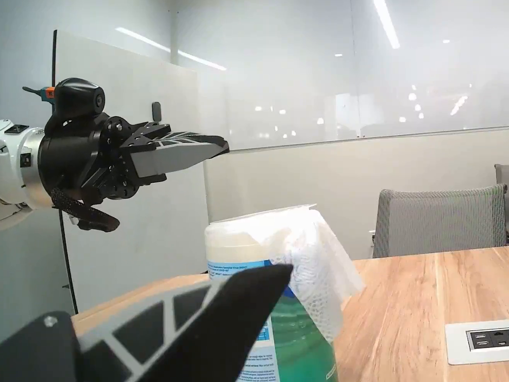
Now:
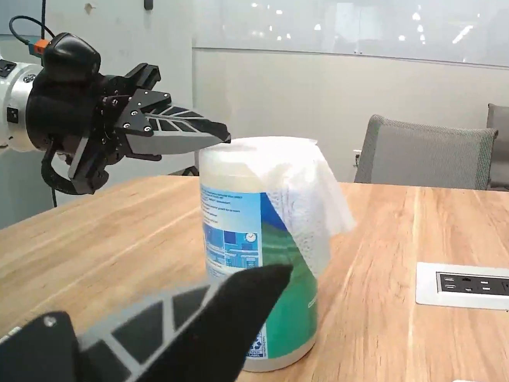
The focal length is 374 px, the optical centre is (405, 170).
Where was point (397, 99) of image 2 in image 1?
[404, 174]
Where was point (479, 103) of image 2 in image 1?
[485, 166]
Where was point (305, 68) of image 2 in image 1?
[313, 158]
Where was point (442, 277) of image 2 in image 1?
[473, 335]
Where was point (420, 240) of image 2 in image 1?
[446, 303]
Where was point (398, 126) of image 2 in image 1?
[407, 197]
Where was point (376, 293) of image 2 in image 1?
[406, 360]
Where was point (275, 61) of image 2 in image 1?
[283, 156]
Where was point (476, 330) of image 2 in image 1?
out of view
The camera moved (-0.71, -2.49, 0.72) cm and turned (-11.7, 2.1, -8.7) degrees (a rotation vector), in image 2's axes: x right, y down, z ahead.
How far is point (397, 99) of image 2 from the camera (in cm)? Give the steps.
Match in image 1: (404, 174)
Lens distortion: small
Corrected for the turn = (404, 174) rotated by (11.7, -2.1, 8.7) degrees = (395, 96)
Parallax in y = 96 - 99 = -3 px, too small to triangulate
Estimated depth ≈ 274.5 cm
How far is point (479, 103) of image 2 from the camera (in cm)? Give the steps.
Match in image 1: (485, 166)
Lens distortion: small
Corrected for the turn = (485, 166) rotated by (11.7, -2.1, 8.7) degrees = (478, 100)
Parallax in y = 100 - 103 = -3 px, too small to triangulate
Estimated depth ≈ 271.0 cm
